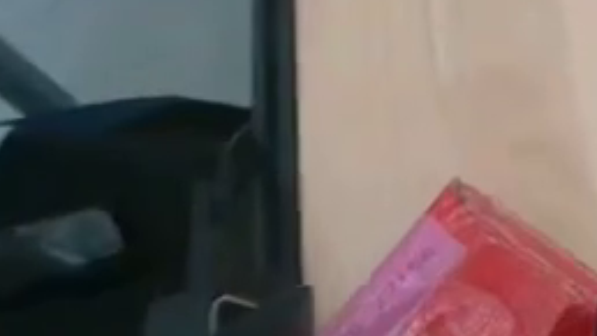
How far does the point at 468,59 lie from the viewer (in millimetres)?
259

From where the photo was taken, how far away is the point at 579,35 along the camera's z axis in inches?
9.47

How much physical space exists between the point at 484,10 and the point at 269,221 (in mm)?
108

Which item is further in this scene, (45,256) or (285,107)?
(45,256)

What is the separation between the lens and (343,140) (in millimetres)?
273

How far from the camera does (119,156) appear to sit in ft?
1.070

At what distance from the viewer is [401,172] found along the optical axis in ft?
0.844

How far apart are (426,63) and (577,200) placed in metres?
0.075

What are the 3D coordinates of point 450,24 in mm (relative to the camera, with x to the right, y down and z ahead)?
(55, -52, 267)

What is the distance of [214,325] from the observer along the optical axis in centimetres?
21.0

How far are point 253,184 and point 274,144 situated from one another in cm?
1.7

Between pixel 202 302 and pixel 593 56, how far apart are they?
5.70 inches

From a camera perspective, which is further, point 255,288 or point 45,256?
point 45,256

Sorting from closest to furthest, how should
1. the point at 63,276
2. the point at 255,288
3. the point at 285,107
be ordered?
the point at 255,288
the point at 285,107
the point at 63,276

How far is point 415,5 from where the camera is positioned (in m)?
0.277

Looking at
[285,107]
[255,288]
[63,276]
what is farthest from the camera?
[63,276]

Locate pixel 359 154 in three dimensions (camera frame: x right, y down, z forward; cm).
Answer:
(2.3, -0.5, 26.8)

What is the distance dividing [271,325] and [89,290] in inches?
9.58

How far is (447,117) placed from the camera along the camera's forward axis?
0.255 meters

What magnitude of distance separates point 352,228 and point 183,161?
0.082 m

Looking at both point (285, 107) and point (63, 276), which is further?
point (63, 276)

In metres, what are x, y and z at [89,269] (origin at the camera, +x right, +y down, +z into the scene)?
(-0.084, 0.042, 0.318)

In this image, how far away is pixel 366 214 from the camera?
25.9 centimetres
